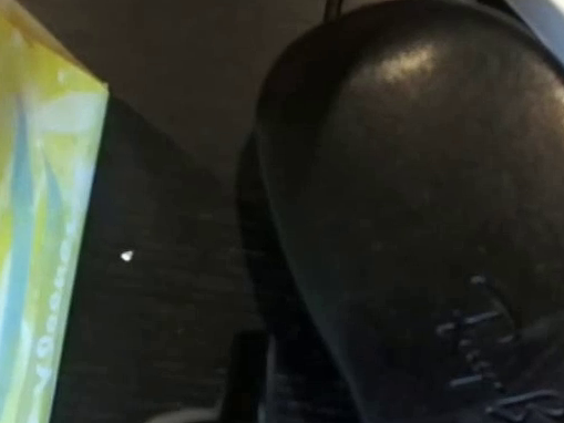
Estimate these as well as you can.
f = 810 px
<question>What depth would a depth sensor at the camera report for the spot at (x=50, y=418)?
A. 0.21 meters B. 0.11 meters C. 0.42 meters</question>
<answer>A</answer>
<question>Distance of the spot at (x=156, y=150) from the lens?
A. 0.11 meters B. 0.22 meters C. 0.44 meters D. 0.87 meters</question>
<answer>B</answer>
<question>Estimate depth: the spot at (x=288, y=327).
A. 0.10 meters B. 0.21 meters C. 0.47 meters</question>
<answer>B</answer>
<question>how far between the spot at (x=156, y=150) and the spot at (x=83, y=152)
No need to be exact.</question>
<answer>0.02 meters.</answer>
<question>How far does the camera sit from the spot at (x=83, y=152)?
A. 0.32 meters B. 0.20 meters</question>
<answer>B</answer>
